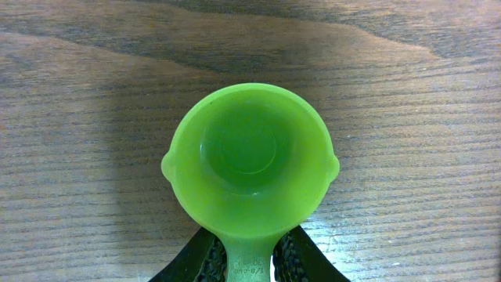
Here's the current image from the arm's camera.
| distance from fingertips to the scoop seen at x=251, y=164 | 2.5cm |
